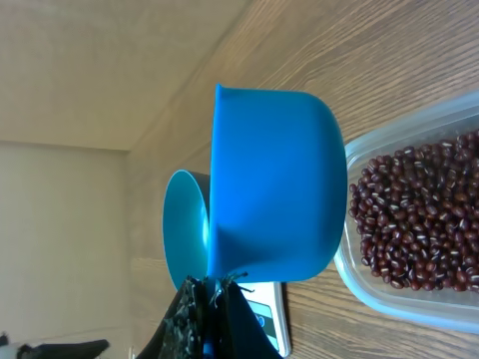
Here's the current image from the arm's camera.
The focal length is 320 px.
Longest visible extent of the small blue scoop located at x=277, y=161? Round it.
Roughly 6 cm at its longest.
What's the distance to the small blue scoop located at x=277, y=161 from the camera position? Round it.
Approximately 9 cm.
